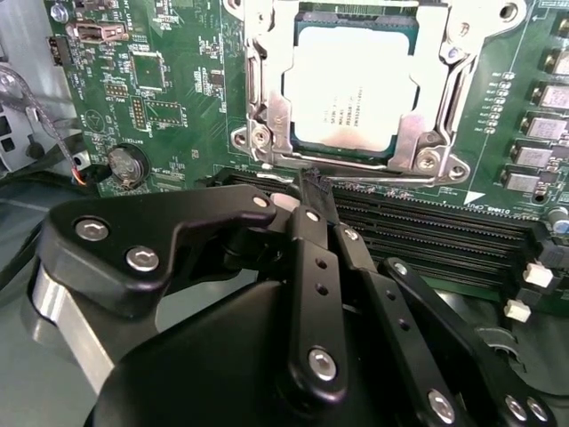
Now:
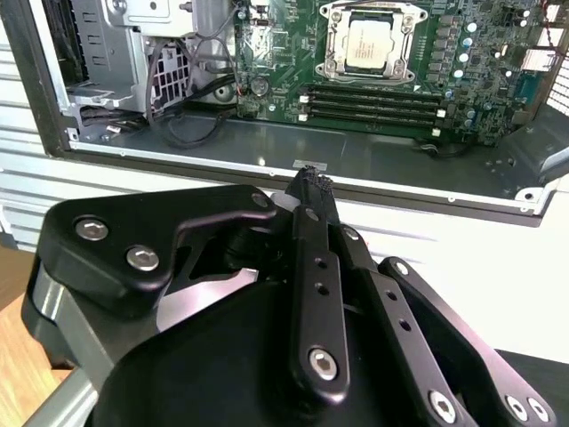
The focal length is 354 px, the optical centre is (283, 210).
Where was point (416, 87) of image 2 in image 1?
[472, 196]
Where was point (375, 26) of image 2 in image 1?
[367, 42]
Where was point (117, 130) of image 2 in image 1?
out of view
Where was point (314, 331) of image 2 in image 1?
on the gripper
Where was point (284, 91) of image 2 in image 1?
[177, 176]
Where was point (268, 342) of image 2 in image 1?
on the gripper
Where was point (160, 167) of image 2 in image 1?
out of view
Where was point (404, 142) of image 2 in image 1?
hidden
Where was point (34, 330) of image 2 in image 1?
on the gripper
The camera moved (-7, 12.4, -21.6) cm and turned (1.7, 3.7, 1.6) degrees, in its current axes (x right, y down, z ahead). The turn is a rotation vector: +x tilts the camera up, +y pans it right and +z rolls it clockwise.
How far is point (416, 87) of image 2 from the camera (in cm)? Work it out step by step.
Same point in image 1: (472, 196)
Lens distortion: small
With the camera's turn undone = (472, 196) rotated by (-1.7, -3.7, -1.6) degrees = (443, 202)
Shift in y = 202 - 87 = 115 px
Pixels from centre = 202 - 210 = -8 px
Depth = (focal length * move down - pixels from centre * move ahead) / shift = (354 * 12.4 - (-8) * (-21.6)) / 115 = (4389.6 - 172.8) / 115 = 4216.8 / 115 = 36.7 cm
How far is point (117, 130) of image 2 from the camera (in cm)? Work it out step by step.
Same point in image 1: out of view, so can't triangulate
Estimated depth ~ 35.4 cm
